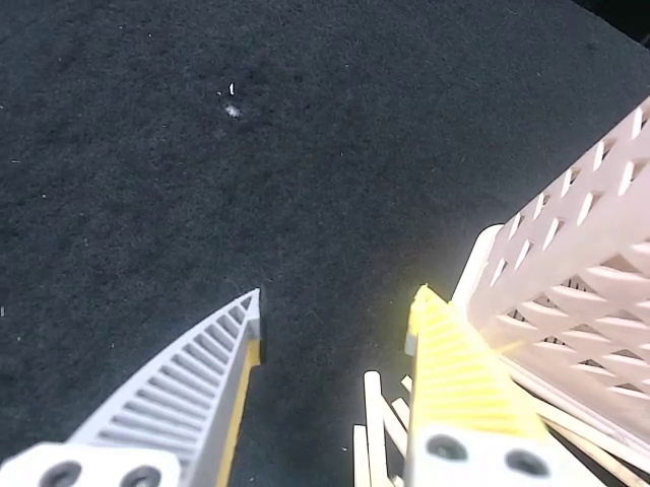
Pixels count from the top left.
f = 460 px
**So which is further, the spot at pixel 578,278 or the spot at pixel 444,399? Format: JSON**
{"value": "spot at pixel 578,278"}

**So which is further, the spot at pixel 482,184 or the spot at pixel 216,200? Format: JSON**
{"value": "spot at pixel 482,184"}

**What is the distance between the camera and the spot at pixel 125,167 (inches)? Format: JSON**
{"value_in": 7.8}

**Guess how far the spot at pixel 77,129 is from the lens. (Unit: inches) Format: JSON**
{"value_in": 7.9}

**Let me check the distance from the spot at pixel 578,278 to the spot at pixel 216,200. (Unit: inches) Format: JSON**
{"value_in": 5.5}

**How far back from the lens is the spot at pixel 50,179 (inches)? Format: JSON**
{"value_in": 7.4}

**Measure how far the spot at pixel 482,184 and the spot at pixel 77,129 are from each other. (Unit: inches) Format: JSON**
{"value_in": 7.7}

